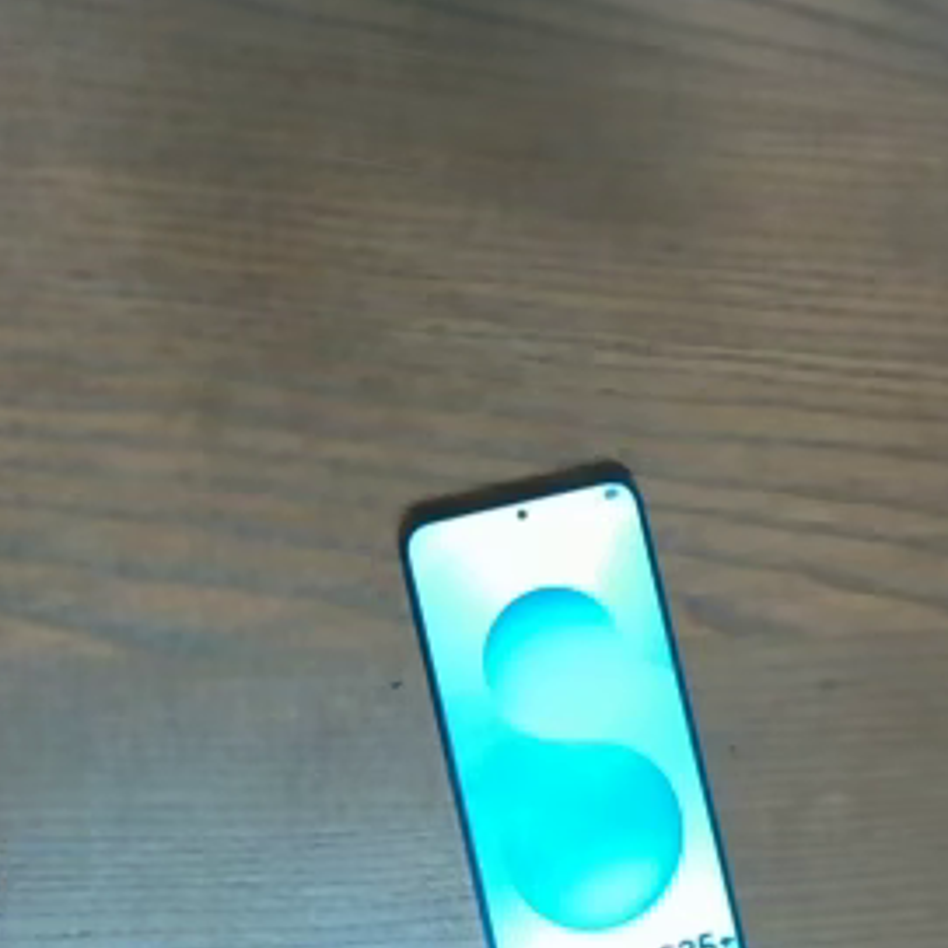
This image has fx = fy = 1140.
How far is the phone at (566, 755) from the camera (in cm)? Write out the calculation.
Real span ~ 7.2 cm
Edges: (454, 781), (689, 728)
Span in pixels = sqrt((689 - 454)**2 + (781 - 728)**2) = 241 px
Depth = focal length * real span / span in pixels = 1140 * 7.2 / 241 = 34.1 cm
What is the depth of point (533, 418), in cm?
35.4
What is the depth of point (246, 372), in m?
0.335
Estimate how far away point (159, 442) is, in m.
0.327
